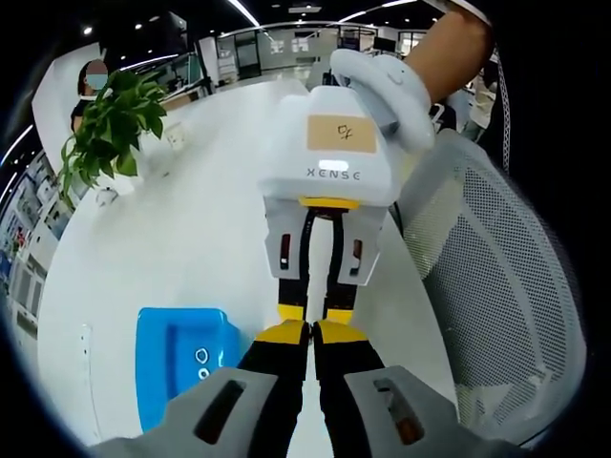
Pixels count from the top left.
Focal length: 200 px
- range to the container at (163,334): 0.18 meters.
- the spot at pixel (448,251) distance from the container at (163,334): 0.40 meters.
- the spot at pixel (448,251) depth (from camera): 0.23 meters.
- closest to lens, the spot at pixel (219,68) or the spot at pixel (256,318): The spot at pixel (256,318).
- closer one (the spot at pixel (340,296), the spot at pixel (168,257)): The spot at pixel (340,296).
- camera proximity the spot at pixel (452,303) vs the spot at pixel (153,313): The spot at pixel (153,313).
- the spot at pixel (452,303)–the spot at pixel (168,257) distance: 0.43 meters.
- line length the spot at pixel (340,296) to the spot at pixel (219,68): 6.12 meters.
